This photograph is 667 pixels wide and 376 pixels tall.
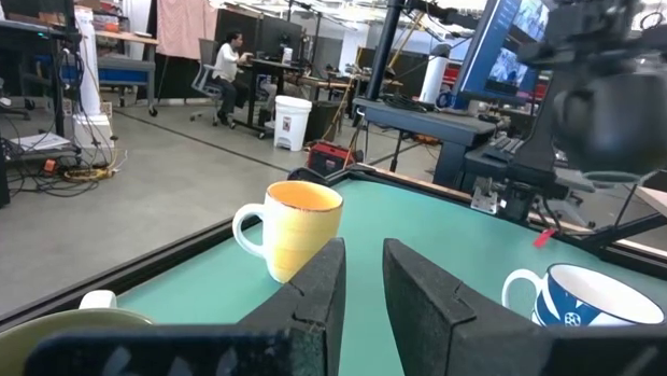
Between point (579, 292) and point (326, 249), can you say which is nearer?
point (326, 249)

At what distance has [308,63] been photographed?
17.086 feet

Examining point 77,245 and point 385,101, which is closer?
point 385,101

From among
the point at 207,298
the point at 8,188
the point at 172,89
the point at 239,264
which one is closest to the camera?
the point at 207,298

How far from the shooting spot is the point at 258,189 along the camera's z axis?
3.167 m

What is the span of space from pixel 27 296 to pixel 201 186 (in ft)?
5.200

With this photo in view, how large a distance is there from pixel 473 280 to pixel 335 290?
460 millimetres

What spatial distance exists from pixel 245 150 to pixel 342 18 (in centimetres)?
251.7

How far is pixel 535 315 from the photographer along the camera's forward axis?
12.69 inches

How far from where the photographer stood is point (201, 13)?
4.705 m

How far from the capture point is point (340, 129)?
16.366 feet

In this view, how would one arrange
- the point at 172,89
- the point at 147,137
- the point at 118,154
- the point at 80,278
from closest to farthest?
1. the point at 80,278
2. the point at 118,154
3. the point at 147,137
4. the point at 172,89

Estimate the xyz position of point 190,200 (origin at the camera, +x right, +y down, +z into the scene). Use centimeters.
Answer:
(-110.2, 10.0, 268.6)

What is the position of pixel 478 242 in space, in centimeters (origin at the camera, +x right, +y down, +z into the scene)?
(24.9, 9.4, 59.6)

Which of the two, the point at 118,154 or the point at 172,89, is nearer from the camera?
the point at 118,154

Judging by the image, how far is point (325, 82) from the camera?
4939 mm

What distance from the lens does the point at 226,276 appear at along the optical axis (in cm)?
40.0

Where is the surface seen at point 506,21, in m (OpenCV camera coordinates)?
(0.484, -0.468, 0.974)

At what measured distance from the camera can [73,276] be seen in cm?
166.7

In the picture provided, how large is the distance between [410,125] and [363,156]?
227.8 cm

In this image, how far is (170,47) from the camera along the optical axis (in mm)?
4621

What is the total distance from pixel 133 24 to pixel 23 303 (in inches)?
159.46

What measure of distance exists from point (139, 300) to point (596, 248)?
0.770 meters
